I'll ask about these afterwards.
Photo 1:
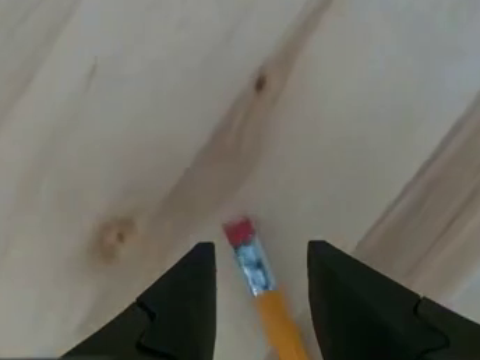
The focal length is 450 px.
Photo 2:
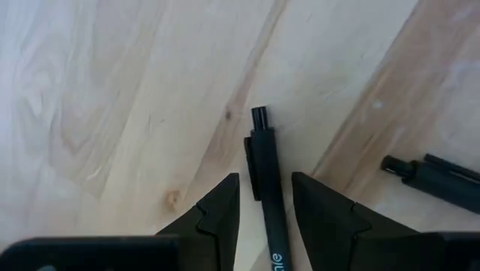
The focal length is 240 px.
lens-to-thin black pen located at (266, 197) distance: 11.0 cm
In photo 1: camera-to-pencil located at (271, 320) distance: 12.6 cm
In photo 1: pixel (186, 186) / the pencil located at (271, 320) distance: 4.4 cm
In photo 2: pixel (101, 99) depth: 13.1 cm
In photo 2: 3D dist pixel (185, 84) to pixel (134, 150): 4.8 cm
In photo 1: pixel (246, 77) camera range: 12.0 cm
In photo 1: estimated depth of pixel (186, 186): 12.4 cm
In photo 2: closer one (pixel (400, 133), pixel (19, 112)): Pixel (400, 133)
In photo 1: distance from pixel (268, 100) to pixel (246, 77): 0.8 cm
